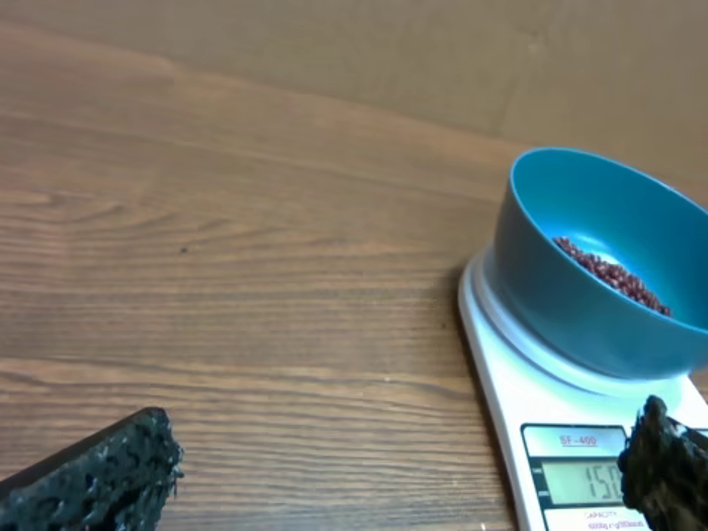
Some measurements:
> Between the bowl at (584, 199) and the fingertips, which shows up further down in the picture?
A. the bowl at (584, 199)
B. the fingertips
B
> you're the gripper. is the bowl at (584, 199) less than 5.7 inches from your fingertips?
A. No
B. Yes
A
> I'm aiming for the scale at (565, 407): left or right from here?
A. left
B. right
B
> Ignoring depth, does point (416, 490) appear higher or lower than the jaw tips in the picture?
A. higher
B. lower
B
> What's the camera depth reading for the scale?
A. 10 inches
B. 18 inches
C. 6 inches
A
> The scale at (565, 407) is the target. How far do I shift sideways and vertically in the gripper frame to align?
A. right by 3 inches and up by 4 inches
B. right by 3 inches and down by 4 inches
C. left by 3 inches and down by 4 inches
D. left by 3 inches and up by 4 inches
B
